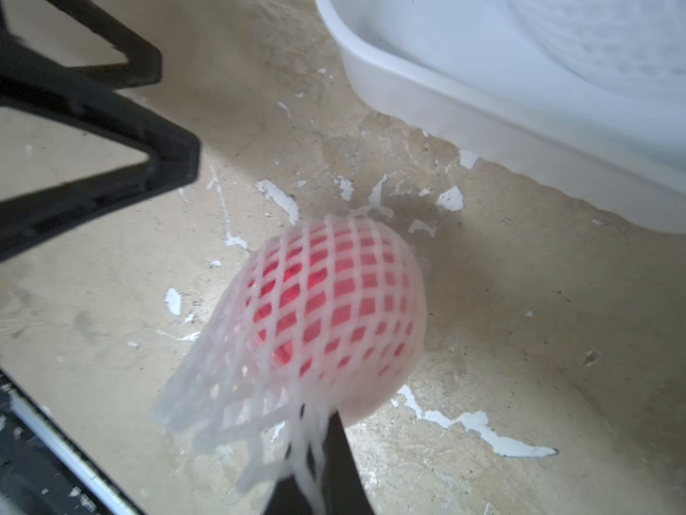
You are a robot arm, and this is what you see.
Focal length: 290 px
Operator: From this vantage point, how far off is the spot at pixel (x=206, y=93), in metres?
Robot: 0.191
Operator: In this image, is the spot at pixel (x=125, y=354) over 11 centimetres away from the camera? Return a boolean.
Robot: True
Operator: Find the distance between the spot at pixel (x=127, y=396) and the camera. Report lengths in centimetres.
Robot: 19.2
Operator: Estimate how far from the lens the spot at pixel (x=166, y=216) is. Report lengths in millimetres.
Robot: 192
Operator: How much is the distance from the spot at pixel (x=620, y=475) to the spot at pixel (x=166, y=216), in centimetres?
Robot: 30.7
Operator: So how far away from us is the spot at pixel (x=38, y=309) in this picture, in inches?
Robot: 7.8
